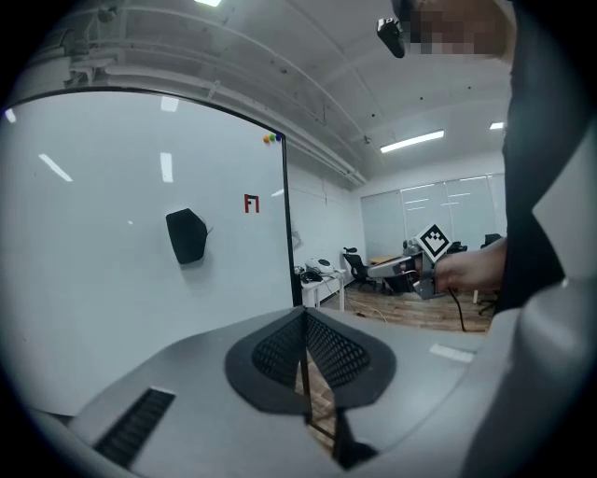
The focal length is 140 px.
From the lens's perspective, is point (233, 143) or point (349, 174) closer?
point (233, 143)

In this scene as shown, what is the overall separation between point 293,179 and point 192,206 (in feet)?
7.380

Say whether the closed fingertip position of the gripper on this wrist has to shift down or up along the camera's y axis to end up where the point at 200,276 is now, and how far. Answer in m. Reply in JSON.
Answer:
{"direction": "down", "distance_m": 0.040}

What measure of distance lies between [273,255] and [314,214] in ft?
7.492

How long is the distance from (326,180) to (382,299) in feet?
9.151

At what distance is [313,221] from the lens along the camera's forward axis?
2.608 metres

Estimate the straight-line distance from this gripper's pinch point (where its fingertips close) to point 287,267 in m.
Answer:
0.392

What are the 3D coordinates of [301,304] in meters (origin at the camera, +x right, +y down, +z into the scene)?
(0.007, 0.256, 0.511)

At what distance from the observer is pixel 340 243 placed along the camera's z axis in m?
3.182

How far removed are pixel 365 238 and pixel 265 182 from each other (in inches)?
142.78

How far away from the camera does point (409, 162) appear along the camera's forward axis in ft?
8.672

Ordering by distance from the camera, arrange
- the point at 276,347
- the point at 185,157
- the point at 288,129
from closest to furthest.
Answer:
1. the point at 276,347
2. the point at 185,157
3. the point at 288,129

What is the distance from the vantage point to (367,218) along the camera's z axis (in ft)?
11.504

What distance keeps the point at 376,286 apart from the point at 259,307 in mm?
3408

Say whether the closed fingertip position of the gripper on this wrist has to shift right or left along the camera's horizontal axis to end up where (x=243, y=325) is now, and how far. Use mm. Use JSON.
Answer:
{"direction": "left", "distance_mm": 43}

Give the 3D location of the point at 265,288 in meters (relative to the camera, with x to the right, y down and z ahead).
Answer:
(-0.109, 0.157, 0.423)

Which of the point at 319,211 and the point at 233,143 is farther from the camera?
the point at 319,211

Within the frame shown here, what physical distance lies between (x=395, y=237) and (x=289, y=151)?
3.018 m

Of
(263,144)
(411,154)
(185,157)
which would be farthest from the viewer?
(411,154)

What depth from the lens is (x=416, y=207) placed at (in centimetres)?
266.6

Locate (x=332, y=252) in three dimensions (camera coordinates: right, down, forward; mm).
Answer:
(698, 307, 2952)

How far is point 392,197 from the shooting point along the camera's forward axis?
9.986 feet

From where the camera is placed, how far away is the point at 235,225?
371mm

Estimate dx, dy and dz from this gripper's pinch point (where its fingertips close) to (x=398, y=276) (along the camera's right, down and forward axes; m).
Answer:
(0.216, 0.034, 0.165)

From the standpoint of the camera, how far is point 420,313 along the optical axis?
5.485 feet

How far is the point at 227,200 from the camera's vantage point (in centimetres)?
35.6

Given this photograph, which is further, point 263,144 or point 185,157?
point 263,144
